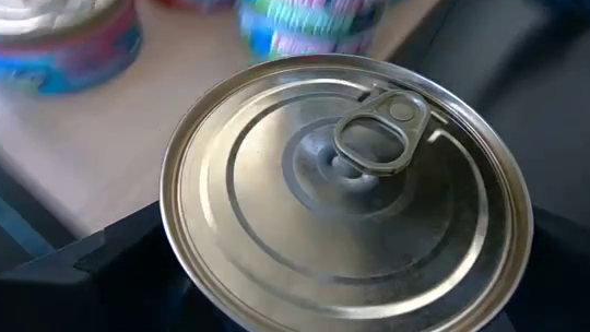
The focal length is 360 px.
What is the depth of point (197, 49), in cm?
20.0
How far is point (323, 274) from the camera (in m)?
0.069
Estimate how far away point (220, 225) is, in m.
0.073
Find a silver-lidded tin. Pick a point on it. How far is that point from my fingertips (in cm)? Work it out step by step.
Where the fingertips would meet: at (336, 200), depth ≈ 11.0 cm
Silver-lidded tin: at (345, 204), depth ≈ 7.7 cm
Ahead = object depth - fingertip depth = 7.7 - 11.0 = -3.3 cm
Right of the fingertips ≈ -0.1 cm
Down from the fingertips ≈ -0.5 cm
Distance = sqrt(ahead^2 + right^2 + down^2) = sqrt((-3.3)^2 + (-0.1)^2 + (-0.5)^2) = 3.3 cm
